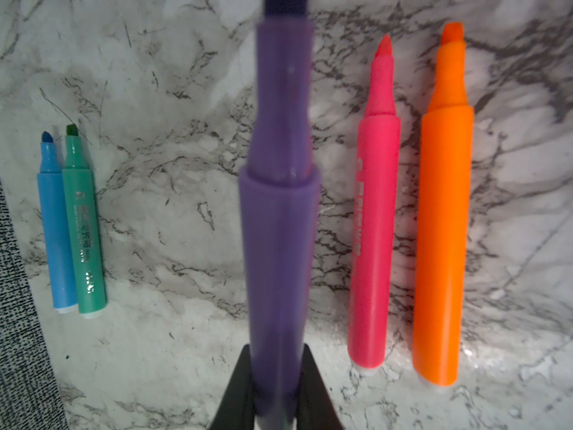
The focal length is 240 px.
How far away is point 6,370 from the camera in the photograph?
0.23 m

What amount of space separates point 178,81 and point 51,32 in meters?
0.11

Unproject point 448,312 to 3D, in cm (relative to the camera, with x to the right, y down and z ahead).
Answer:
(5.9, 3.3, 9.1)

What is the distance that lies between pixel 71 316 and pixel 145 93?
183 mm

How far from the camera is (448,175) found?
0.09 metres

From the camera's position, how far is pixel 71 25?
0.468 feet

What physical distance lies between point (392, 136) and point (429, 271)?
0.159 feet

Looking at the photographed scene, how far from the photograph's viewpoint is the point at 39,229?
0.611 feet

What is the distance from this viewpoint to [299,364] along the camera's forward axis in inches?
3.09

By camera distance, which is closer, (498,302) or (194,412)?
(498,302)

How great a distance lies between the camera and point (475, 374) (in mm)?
103

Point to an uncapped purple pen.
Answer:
(279, 223)

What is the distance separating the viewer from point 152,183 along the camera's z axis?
0.14 metres

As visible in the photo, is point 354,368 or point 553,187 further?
point 354,368

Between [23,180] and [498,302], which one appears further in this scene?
[23,180]

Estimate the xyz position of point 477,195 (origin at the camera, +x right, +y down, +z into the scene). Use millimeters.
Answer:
(70, -7, 94)

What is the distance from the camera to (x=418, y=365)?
3.91 inches

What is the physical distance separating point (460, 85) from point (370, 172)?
0.04 m
